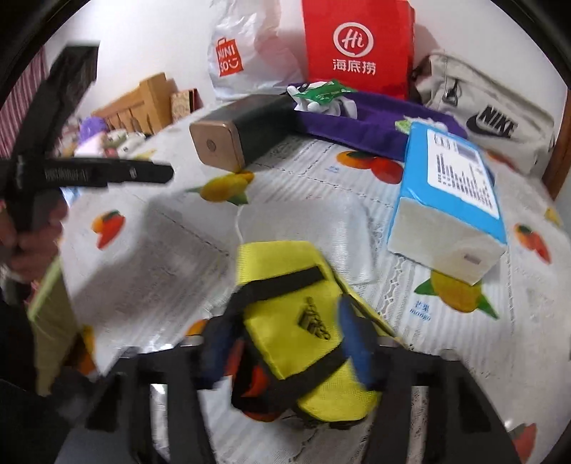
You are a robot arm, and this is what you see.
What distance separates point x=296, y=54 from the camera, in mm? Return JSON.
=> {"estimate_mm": 401}
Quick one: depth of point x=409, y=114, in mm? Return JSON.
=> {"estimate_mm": 336}
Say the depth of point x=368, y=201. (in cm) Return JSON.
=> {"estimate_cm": 20}
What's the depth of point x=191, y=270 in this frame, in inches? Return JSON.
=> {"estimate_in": 6}
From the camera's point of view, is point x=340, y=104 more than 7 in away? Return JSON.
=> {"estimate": true}
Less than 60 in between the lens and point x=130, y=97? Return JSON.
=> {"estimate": true}
